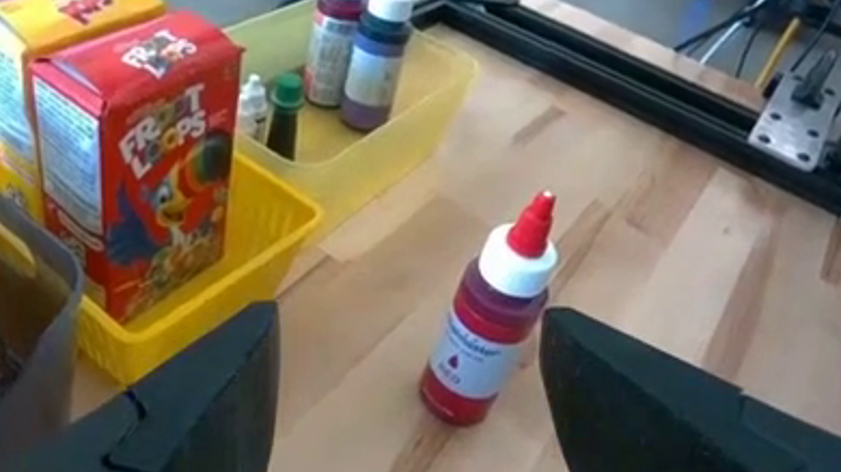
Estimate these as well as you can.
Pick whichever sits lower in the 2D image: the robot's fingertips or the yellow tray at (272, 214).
The robot's fingertips are lower in the 2D image.
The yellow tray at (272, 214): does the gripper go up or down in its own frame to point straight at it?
For pointing at the yellow tray at (272, 214), the required vertical shift in gripper coordinates is down.
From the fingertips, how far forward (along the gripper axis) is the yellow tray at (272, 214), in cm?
Looks like 21.6 cm.
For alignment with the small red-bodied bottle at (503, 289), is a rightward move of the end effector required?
Yes
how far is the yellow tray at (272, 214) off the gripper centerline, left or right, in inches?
For the yellow tray at (272, 214): 1.9 in left.
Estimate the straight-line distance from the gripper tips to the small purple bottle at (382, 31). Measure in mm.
347 mm, roughly.
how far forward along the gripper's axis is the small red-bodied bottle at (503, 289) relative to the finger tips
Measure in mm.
I'd say 140 mm.
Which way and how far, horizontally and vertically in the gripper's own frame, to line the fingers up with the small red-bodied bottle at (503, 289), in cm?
Move the gripper 4.7 cm right and 6.2 cm down.
